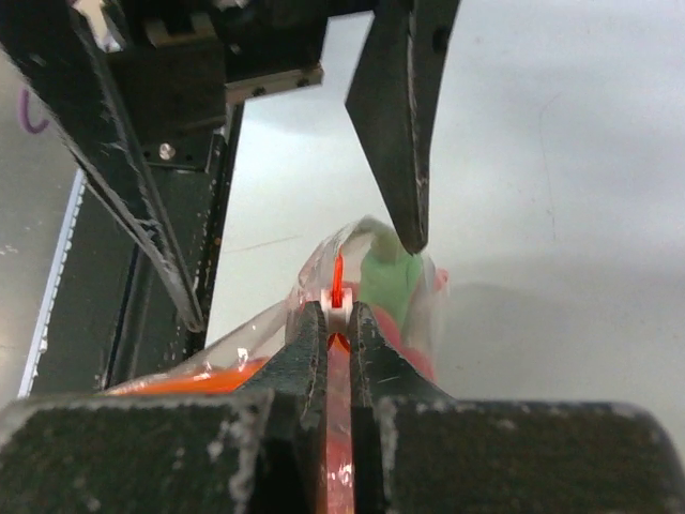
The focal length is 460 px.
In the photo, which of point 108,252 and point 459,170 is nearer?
point 108,252

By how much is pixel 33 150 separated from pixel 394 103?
16.21 inches

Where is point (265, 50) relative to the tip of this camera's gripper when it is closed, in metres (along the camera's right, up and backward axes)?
(-0.029, 0.098, -0.029)

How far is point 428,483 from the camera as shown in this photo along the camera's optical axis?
0.03 m

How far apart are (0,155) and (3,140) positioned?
0.052 ft

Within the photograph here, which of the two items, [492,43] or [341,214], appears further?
[492,43]

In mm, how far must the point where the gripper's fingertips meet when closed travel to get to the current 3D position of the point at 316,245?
275

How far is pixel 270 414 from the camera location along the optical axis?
0.113 ft

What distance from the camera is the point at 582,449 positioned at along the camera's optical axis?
32 mm

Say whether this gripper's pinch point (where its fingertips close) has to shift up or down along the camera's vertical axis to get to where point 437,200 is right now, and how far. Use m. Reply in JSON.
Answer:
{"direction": "up", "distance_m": 0.071}

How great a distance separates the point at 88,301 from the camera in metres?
0.39

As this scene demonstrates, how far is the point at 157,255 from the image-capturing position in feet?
0.48

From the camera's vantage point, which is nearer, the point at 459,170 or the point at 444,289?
the point at 444,289

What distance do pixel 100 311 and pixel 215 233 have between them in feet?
0.38

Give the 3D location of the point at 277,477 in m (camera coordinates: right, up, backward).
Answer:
(-0.005, -0.018, -0.037)

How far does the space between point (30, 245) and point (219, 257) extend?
16.7 centimetres

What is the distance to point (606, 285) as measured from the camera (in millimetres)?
424

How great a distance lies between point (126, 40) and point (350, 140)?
319 millimetres

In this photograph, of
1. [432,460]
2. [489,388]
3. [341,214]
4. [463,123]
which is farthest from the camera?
[463,123]

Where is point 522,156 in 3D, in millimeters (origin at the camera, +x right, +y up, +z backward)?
(180, 100, -459)

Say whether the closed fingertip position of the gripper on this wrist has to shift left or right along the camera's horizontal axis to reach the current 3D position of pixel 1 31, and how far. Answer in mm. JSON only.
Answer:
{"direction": "left", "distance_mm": 77}

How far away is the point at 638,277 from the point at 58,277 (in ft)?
1.73

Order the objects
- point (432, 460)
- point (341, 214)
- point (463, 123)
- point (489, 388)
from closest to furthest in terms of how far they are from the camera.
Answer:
point (432, 460), point (489, 388), point (341, 214), point (463, 123)

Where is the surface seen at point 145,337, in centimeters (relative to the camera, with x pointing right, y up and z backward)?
(-16.7, -6.8, -38.8)

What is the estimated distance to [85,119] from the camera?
12.3 cm

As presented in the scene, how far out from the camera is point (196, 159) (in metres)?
0.43

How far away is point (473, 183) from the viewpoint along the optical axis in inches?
17.62
